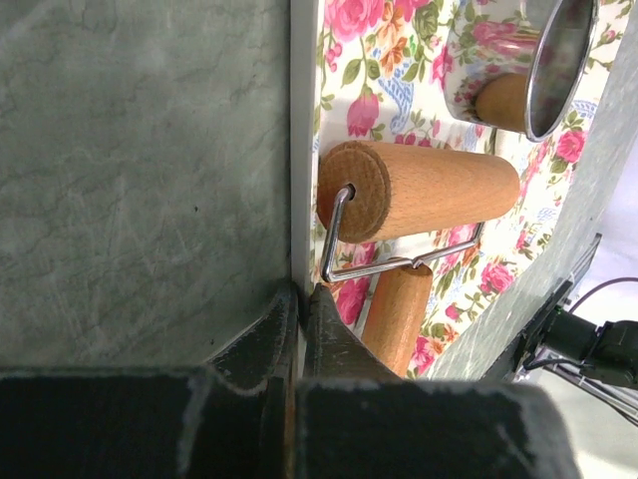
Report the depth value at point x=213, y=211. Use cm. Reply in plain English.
From where the picture was taken, point x=213, y=211 is about 11.7 centimeters away.
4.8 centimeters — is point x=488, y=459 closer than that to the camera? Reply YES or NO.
YES
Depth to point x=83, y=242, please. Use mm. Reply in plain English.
The distance from the camera to point x=83, y=242 is 94 millimeters.
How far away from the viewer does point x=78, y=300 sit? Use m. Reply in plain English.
Measured from the camera, point x=78, y=300 is 0.098 meters away.
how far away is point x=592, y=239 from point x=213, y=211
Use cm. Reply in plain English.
Measured in 3D, the distance from point x=213, y=211 to point x=592, y=239 is 80.5 centimeters.
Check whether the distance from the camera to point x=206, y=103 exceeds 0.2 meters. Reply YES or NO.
NO
